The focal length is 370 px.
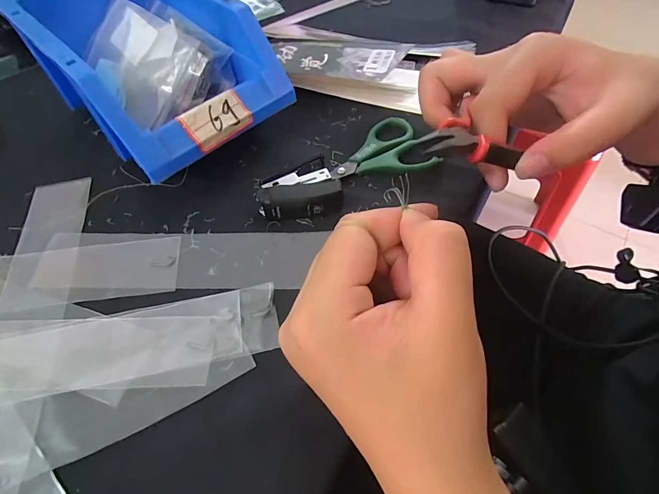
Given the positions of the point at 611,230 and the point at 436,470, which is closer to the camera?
the point at 436,470

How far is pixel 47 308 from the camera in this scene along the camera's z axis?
0.213 metres

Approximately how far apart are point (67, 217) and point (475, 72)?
280mm

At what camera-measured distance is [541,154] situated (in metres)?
0.186

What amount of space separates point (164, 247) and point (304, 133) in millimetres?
140

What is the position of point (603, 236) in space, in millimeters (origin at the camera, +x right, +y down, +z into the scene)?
(339, -13, 453)

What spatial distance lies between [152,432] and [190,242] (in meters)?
0.112

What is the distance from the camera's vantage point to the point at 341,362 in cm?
12.9

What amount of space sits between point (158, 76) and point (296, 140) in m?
0.109

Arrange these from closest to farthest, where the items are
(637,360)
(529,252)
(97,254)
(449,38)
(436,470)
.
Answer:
(436,470)
(97,254)
(637,360)
(449,38)
(529,252)

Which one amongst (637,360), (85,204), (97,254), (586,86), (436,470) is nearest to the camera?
(436,470)

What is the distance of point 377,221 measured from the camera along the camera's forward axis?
15.2 centimetres

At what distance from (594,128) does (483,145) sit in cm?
5.4

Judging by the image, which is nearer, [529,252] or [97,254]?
[97,254]

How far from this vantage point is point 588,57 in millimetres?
192

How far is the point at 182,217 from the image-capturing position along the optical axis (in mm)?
251

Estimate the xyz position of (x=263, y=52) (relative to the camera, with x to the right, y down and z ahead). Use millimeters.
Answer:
(-47, -139, 260)

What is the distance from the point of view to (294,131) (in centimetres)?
29.8

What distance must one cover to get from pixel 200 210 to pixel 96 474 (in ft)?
0.512

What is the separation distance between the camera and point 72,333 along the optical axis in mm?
204

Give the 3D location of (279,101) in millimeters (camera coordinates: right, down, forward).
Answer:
(-37, -108, 271)

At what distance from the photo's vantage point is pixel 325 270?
5.46 inches

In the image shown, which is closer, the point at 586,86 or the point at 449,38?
the point at 586,86
